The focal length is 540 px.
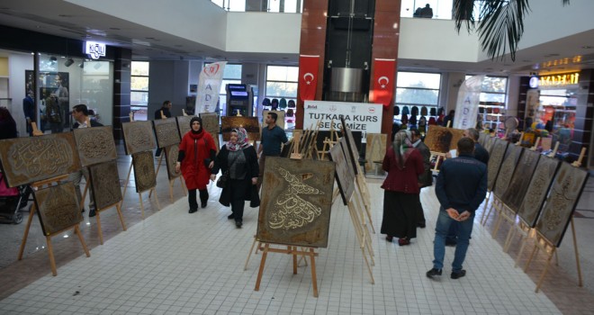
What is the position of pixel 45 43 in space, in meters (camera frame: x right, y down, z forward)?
(-6.66, -3.01, 14.23)

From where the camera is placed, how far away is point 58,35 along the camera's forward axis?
14.6m

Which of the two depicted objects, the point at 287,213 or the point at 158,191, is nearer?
the point at 287,213

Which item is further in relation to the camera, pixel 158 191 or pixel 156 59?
pixel 156 59

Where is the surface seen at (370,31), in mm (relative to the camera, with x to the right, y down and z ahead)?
(1983, -3394, 14531)

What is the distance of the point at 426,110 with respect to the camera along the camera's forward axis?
2370 centimetres

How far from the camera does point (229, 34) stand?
55.7ft

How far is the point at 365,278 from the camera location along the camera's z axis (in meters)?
5.88

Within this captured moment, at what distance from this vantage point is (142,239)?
6867 mm

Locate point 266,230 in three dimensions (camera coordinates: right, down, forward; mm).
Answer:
(-300, 729, 5340)

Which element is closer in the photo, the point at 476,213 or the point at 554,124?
the point at 476,213

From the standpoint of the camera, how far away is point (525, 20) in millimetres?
11930

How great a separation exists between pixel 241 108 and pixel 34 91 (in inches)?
363

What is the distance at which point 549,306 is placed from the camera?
538 cm

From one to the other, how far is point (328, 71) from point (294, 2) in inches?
127

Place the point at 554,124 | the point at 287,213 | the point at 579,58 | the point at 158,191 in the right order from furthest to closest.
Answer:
the point at 554,124, the point at 579,58, the point at 158,191, the point at 287,213

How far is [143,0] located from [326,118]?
190 inches

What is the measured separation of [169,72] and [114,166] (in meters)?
19.0

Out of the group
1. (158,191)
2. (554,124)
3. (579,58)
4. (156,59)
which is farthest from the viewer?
(156,59)

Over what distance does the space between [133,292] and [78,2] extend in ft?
18.0

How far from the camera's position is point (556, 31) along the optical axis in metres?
10.2

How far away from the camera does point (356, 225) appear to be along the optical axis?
5.89m

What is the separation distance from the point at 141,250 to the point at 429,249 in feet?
12.0
